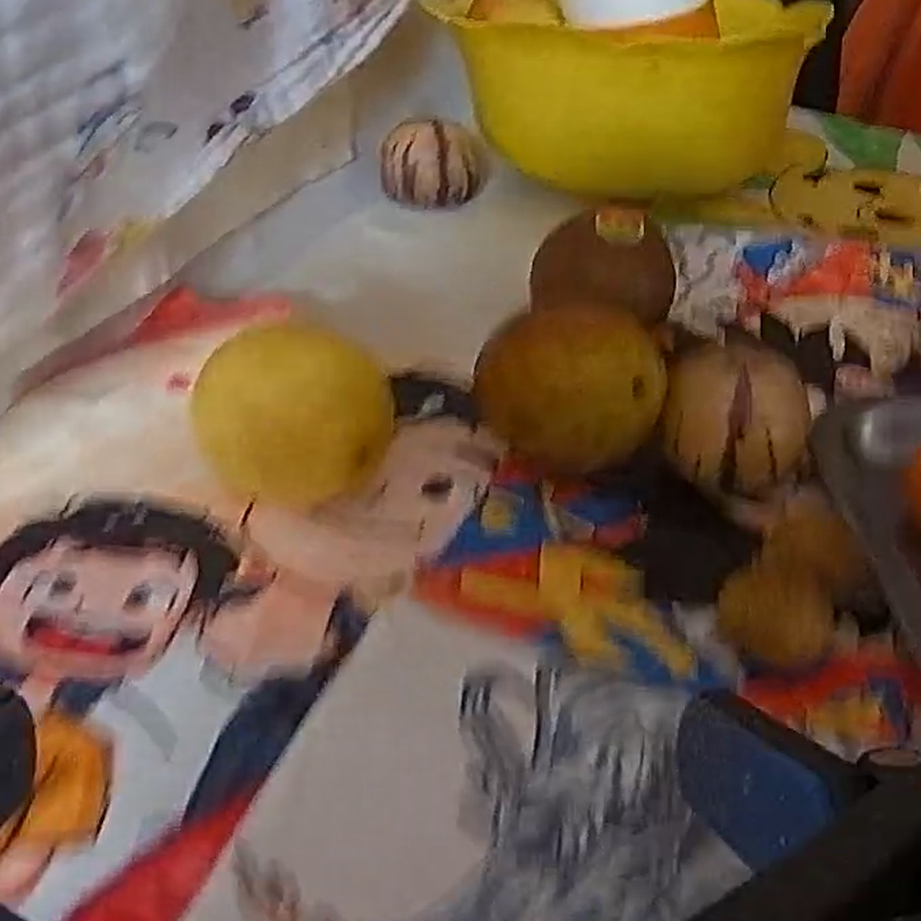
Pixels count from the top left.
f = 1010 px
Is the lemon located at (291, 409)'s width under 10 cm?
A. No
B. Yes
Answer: B
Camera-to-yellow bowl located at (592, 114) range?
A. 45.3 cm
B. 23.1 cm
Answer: A
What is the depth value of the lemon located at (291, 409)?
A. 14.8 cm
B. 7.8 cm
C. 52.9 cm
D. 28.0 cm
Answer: D
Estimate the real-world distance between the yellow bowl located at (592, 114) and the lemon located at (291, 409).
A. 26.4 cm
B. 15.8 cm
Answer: A
